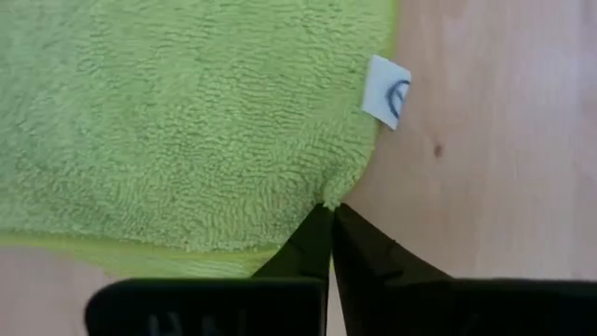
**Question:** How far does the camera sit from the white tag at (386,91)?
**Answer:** roughly 4 in

